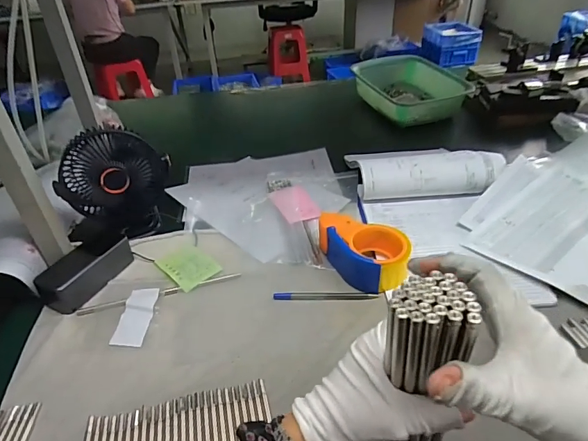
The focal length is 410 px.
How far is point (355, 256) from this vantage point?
0.563 m

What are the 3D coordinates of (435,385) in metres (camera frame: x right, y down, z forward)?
(0.072, 0.085, 0.210)

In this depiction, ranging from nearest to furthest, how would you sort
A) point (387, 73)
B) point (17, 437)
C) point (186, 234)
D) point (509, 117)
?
point (17, 437) → point (186, 234) → point (509, 117) → point (387, 73)

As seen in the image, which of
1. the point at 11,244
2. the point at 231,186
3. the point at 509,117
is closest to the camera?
the point at 11,244

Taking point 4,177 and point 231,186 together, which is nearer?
point 4,177

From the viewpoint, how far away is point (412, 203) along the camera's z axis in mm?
722

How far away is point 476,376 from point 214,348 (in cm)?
36.3

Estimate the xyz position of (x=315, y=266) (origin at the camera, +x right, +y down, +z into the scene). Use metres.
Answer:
(0.032, 0.070, 0.620)

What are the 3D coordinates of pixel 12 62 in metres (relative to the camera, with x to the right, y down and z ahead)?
(-0.539, -0.301, 0.794)

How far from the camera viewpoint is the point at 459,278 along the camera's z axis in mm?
263

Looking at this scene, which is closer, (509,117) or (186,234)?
(186,234)

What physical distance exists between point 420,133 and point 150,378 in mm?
889

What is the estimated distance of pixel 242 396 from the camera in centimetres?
45.0

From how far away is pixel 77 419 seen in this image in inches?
17.15

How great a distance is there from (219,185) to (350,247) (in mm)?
361

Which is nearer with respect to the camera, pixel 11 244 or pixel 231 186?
pixel 11 244

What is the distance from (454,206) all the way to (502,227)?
0.082 m

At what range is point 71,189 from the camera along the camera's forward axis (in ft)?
2.122

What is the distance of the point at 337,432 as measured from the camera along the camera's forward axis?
0.265m

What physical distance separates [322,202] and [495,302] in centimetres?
49.3

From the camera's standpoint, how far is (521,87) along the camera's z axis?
1006 millimetres

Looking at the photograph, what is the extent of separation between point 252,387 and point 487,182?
0.529 meters

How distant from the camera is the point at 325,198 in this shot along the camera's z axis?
740 millimetres
